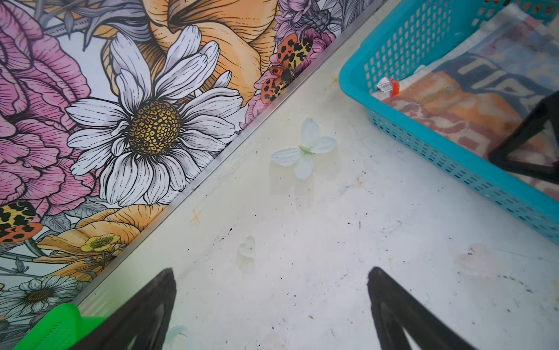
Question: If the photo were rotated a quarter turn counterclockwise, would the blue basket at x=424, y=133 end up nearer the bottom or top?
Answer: Top.

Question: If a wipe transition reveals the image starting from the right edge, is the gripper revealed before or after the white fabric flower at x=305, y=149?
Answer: After.

